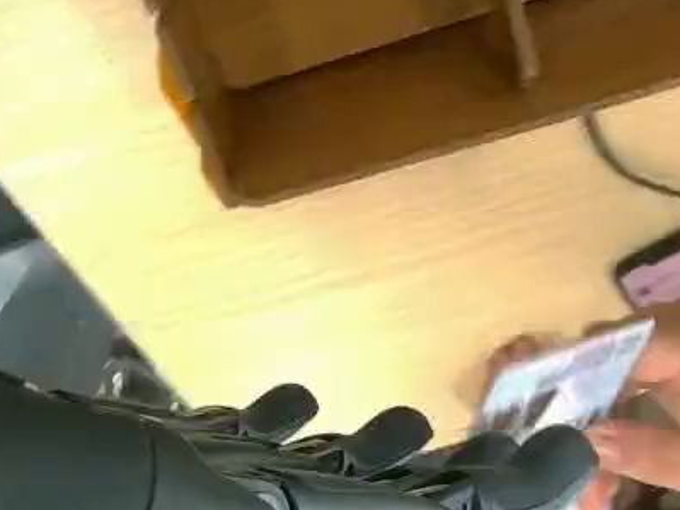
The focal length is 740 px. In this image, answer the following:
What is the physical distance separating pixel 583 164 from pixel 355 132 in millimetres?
224

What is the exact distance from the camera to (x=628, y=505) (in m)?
0.668

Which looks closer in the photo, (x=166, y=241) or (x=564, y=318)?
(x=166, y=241)

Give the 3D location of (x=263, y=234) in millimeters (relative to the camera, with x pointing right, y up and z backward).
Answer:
(-43, 11, -423)

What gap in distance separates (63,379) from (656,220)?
1.113m

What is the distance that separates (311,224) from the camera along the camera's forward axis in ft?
1.383

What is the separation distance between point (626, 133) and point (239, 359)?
0.281 meters

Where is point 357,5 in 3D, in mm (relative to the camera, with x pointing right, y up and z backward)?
(6, 85, -253)

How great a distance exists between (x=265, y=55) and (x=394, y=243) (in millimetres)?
199

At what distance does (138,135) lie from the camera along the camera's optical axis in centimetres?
37.0

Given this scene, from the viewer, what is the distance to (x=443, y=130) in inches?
8.70

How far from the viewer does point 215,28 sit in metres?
0.257

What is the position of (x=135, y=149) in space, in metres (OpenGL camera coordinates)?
(-0.102, 0.053, -0.376)

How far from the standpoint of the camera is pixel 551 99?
21.6 centimetres

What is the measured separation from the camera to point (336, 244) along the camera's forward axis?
43.5 centimetres

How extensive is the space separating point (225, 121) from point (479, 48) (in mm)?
88

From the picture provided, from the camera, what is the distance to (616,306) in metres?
0.504

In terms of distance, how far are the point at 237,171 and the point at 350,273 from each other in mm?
222

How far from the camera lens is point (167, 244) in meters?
0.421
